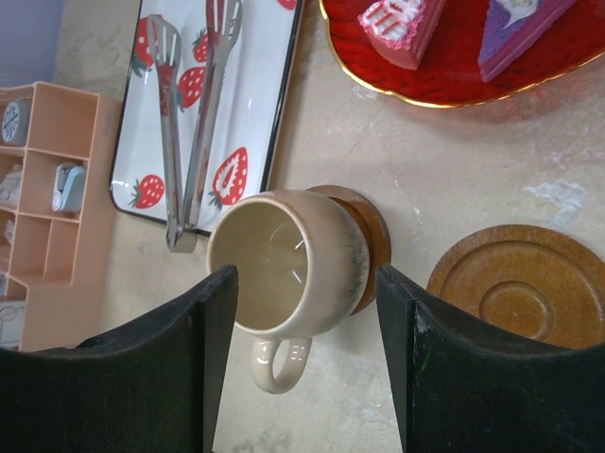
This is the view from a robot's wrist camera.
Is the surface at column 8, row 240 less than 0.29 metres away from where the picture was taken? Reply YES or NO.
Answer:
NO
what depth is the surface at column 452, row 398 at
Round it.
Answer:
0.07 metres
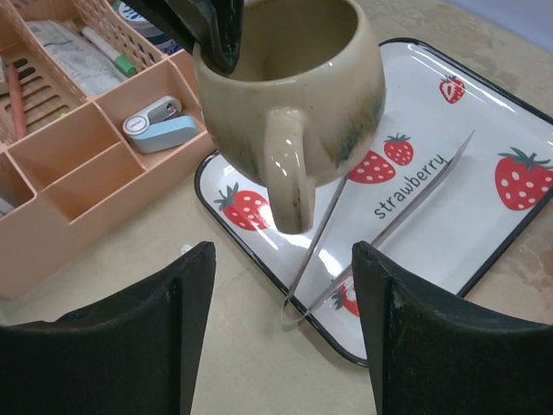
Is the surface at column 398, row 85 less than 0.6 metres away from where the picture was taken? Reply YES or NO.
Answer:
YES
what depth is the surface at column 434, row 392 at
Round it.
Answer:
0.07 metres
